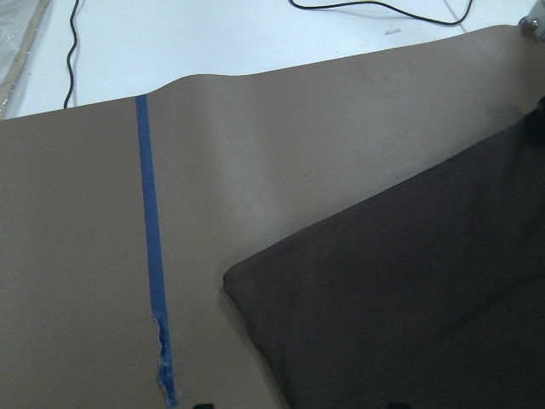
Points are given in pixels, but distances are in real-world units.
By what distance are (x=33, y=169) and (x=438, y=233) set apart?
0.318 m

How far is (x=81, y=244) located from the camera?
0.945 ft

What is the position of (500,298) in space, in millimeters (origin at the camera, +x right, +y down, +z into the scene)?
(151, 61, 263)

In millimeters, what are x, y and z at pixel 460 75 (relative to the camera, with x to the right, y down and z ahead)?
(168, -118, 354)

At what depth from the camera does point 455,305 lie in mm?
262

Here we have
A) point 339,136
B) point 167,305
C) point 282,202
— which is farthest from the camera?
point 339,136

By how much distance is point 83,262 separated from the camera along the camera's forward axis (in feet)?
0.925

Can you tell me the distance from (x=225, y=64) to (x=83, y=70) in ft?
0.611

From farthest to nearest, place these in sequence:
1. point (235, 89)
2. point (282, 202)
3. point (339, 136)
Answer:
point (235, 89) > point (339, 136) > point (282, 202)

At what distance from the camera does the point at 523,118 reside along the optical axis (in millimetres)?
330

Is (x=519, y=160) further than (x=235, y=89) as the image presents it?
No

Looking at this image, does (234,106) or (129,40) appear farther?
(129,40)

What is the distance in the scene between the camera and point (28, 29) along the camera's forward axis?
0.535m

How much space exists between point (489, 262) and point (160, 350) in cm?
22.9

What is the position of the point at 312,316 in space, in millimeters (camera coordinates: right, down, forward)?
(26, 72, 261)

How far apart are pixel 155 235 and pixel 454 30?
48.8cm

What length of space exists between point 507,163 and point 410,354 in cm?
17.1

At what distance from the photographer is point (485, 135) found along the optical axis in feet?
1.064

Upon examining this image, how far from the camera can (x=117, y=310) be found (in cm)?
26.6

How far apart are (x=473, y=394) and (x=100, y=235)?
0.885 ft

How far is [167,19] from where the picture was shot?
561 mm

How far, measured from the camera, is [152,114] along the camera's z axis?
0.342 metres

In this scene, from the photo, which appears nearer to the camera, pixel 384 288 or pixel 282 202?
pixel 384 288
